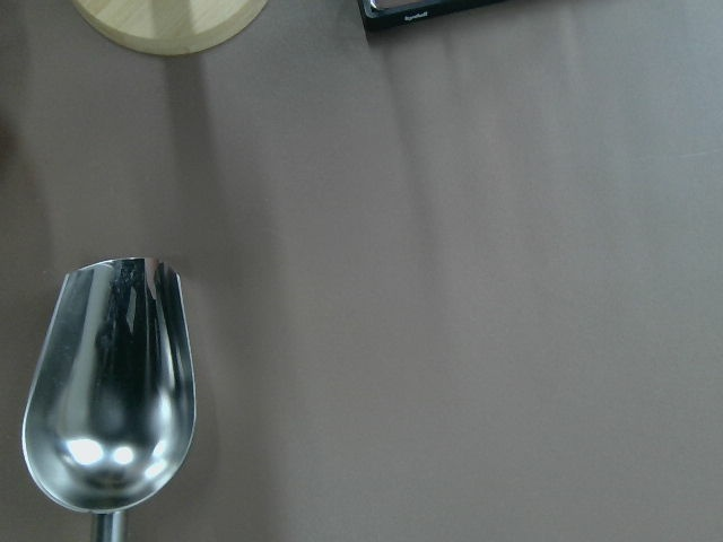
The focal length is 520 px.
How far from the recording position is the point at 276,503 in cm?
33.4

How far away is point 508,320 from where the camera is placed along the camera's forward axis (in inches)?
13.52

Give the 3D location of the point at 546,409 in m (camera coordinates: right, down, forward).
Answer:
(0.120, 0.091, 0.341)

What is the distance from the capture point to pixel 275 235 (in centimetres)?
34.2

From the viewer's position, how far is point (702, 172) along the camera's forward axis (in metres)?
0.352

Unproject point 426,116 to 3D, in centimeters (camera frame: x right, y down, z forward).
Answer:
(4.2, -10.2, 34.9)

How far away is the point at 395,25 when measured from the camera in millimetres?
348

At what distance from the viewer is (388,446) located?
0.337 metres

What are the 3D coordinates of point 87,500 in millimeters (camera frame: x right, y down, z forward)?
(-144, 121, 273)

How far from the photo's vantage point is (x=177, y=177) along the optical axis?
343 millimetres

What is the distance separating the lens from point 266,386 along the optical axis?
33.7 cm

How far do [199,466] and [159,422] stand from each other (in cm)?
5.9

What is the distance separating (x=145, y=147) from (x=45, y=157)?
6.5cm

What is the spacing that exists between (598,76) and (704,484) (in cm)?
28.1

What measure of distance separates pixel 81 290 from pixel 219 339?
86mm

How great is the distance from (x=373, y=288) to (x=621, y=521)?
22.1 cm

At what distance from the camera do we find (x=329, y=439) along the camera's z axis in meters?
0.336

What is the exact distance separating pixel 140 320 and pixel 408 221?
17.7cm
